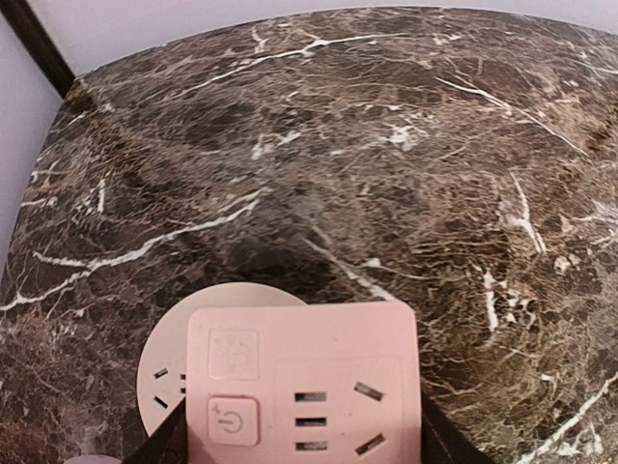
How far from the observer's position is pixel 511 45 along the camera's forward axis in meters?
0.31

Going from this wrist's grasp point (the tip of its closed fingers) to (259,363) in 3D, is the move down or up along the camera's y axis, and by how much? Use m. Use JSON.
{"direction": "up", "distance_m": 0.022}

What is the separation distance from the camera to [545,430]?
14.2 centimetres

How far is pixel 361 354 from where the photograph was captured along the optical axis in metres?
0.08

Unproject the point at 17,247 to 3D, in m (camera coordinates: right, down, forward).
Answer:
(-0.289, 0.015, 0.252)

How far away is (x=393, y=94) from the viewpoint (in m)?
0.28

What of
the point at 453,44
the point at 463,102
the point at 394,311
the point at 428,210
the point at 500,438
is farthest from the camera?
the point at 453,44

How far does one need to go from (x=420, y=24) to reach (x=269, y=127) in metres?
0.25

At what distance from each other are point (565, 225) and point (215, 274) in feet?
0.87

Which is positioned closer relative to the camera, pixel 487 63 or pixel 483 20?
pixel 487 63

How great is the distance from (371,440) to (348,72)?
0.31 meters

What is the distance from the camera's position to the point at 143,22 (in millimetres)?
366

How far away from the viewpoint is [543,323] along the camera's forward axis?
17.3cm

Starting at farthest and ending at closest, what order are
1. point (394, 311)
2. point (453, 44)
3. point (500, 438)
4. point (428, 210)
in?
point (453, 44)
point (428, 210)
point (500, 438)
point (394, 311)

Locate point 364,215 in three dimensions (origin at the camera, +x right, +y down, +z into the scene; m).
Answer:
(0.044, -0.013, 0.224)

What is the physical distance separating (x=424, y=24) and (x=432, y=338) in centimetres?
36.1

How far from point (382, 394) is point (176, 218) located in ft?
0.69

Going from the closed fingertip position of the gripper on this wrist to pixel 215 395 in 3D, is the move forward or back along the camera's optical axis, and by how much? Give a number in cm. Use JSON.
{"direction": "back", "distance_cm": 1.8}

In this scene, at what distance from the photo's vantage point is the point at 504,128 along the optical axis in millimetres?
248

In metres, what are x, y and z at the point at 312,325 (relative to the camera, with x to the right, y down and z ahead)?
(0.003, 0.023, 0.080)

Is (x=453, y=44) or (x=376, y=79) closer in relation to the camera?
(x=376, y=79)

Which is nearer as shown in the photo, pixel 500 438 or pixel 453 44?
pixel 500 438

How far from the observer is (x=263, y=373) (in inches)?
2.98

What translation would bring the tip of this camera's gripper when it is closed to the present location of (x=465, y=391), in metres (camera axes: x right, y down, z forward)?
(0.095, 0.039, 0.072)

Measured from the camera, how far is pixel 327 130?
0.860 ft

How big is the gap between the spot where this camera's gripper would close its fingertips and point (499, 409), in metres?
0.14

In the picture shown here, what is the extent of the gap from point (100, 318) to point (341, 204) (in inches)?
7.73
